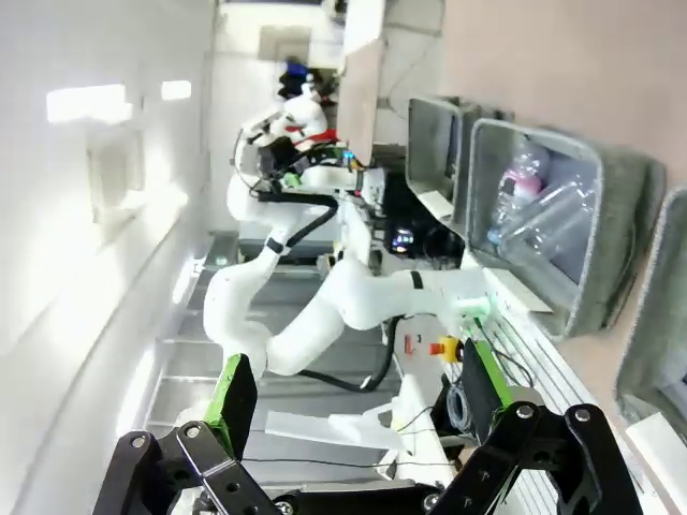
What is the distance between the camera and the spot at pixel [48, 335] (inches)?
About 70.1 in.
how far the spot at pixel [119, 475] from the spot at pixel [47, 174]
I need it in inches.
About 93.4 in.
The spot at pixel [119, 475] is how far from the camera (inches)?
About 3.0 in.
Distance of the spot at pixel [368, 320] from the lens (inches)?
About 31.3 in.
